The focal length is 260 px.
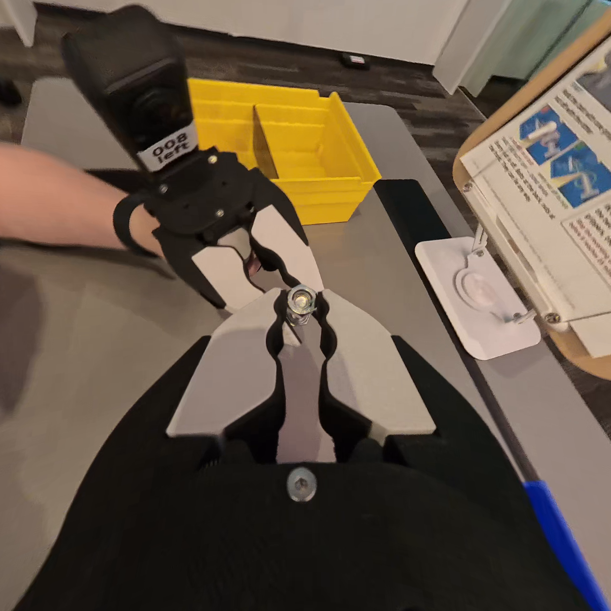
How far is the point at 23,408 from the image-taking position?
25.7 centimetres

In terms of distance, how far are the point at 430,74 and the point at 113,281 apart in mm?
3744

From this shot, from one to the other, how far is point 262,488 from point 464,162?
43.9cm

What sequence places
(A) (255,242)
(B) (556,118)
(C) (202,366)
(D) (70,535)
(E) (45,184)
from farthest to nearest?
(B) (556,118)
(E) (45,184)
(A) (255,242)
(C) (202,366)
(D) (70,535)

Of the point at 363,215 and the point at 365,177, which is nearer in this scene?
the point at 365,177

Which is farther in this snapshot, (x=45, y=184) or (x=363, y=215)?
(x=363, y=215)

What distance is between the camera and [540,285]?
27.8 cm

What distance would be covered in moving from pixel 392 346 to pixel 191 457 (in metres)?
0.068

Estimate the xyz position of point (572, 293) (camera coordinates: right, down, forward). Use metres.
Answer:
(0.276, -0.012, 0.266)

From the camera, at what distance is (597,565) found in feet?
0.993

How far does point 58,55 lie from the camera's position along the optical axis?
1584 mm

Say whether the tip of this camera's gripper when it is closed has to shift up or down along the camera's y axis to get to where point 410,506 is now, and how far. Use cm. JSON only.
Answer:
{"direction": "down", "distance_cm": 4.3}

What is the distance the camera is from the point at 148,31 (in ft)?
0.336

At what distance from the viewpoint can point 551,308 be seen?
0.269 meters

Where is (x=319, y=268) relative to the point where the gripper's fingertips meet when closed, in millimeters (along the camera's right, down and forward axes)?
(25, -52, 261)

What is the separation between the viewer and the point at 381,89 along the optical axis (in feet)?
7.620

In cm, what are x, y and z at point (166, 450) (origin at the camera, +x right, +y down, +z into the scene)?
(-3.2, 3.4, 6.0)

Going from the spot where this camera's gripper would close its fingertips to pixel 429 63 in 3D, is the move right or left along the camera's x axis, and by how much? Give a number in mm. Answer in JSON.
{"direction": "right", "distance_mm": 1288}

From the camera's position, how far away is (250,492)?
0.049 meters

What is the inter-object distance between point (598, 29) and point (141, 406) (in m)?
0.499

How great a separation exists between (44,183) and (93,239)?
62 mm

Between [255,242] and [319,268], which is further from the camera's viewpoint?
[319,268]

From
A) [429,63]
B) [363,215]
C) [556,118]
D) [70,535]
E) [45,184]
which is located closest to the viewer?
[70,535]

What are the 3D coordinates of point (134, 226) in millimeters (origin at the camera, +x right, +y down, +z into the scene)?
(-166, -77, 250)

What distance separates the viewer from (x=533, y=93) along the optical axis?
0.302 meters

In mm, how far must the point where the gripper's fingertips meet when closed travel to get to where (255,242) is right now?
58

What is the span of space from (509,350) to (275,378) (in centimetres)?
47.6
